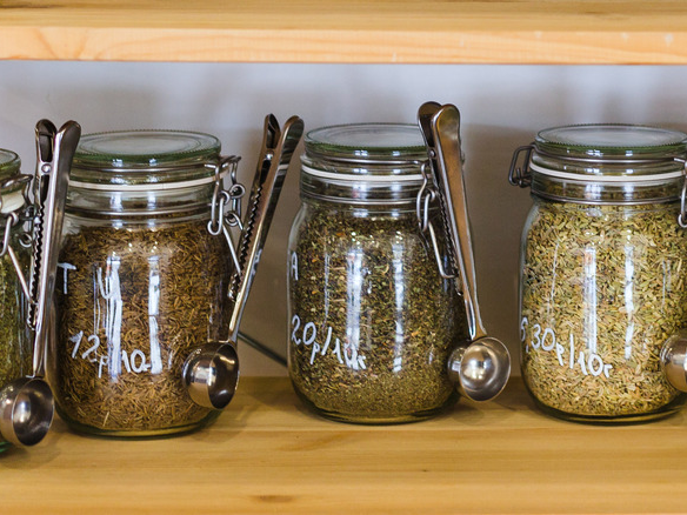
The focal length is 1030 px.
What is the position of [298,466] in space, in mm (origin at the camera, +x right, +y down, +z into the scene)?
(-33, 152, 747)

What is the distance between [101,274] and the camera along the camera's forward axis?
2.44ft

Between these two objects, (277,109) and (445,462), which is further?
(277,109)

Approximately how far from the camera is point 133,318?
747 mm

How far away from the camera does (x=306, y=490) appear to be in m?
0.71

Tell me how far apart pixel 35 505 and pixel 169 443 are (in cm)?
13

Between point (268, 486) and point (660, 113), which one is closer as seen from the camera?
point (268, 486)

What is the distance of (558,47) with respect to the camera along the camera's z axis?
0.63 metres

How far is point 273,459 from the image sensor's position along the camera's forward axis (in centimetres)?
76

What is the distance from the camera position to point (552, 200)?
2.62 ft

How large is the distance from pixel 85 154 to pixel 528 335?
0.37 meters

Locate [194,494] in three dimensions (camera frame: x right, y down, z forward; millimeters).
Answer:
(-102, 162, 701)

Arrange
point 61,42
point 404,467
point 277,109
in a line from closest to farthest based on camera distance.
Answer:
point 61,42
point 404,467
point 277,109

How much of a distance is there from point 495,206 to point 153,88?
0.32 m

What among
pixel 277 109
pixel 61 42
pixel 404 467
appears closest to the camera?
pixel 61 42

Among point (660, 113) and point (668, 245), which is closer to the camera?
point (668, 245)

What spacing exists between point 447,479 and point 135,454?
0.76 ft

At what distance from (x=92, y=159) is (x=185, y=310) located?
0.13 meters

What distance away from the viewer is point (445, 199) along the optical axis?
760mm

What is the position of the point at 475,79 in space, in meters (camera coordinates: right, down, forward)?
(0.12, -0.16, 0.91)

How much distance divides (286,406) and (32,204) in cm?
27

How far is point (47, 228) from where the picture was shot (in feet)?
2.36

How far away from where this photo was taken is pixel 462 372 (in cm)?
79
